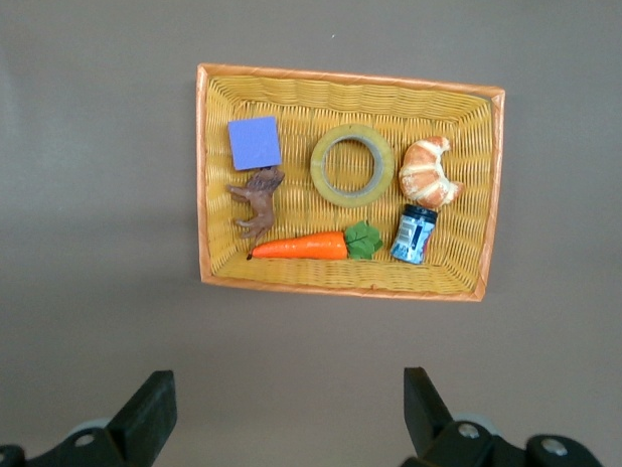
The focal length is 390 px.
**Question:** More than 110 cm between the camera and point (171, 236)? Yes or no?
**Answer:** No.

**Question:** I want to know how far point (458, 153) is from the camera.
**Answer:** 55.0 cm.

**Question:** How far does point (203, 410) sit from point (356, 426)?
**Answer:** 24.3 cm.

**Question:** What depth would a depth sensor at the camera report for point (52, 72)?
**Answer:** 53.9 cm.

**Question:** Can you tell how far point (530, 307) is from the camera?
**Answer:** 59.6 cm.

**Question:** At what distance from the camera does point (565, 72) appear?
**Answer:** 54.5 cm.

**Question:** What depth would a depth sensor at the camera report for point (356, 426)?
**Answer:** 61.7 cm.

